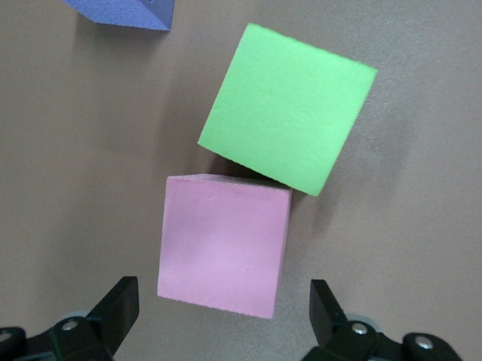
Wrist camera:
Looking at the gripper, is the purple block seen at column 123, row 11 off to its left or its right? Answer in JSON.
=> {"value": "left"}
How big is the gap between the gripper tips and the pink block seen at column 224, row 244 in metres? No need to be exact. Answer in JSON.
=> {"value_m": 0.04}
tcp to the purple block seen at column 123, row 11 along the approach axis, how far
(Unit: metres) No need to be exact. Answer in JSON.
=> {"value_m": 0.03}
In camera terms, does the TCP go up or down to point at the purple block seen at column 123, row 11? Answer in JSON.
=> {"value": "up"}
